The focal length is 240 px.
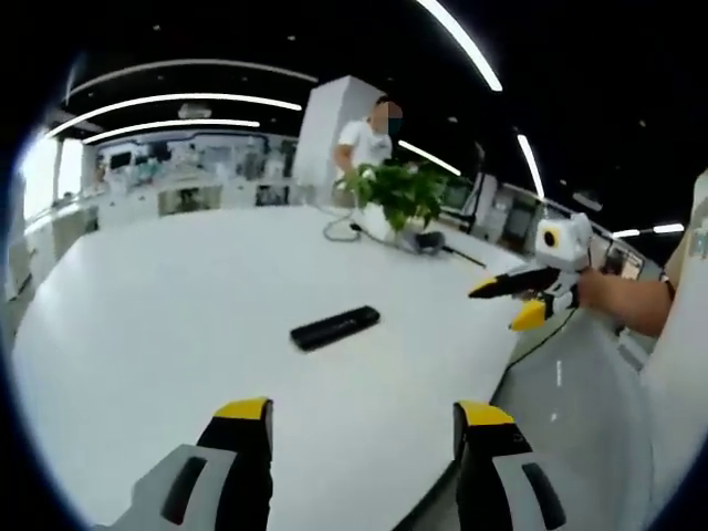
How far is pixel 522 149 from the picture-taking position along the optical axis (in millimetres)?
2648

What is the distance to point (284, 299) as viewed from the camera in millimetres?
389

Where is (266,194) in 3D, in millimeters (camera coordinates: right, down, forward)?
(-885, -784, 1853)

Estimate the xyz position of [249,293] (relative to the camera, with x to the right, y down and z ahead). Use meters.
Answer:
(-0.205, 0.020, 0.380)

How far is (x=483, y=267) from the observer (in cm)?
75.0

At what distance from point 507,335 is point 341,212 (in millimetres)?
862

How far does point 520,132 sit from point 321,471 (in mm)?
3981

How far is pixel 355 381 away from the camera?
0.267 m

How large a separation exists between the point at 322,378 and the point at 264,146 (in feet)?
11.368

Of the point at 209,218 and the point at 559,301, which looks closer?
the point at 559,301

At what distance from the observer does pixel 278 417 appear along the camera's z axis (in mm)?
201

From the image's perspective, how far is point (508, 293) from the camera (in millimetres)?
285

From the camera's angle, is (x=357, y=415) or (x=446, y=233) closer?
(x=357, y=415)

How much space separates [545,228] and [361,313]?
30.9 centimetres

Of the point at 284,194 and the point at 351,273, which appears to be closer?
the point at 351,273

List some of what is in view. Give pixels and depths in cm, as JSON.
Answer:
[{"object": "remote control", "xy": [334, 328], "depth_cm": 33.1}, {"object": "potted plant", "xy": [398, 194], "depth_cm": 68.5}, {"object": "white table", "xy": [166, 321], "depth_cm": 26.5}]

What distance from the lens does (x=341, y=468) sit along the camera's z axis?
0.166 metres

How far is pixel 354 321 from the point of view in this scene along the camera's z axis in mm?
354
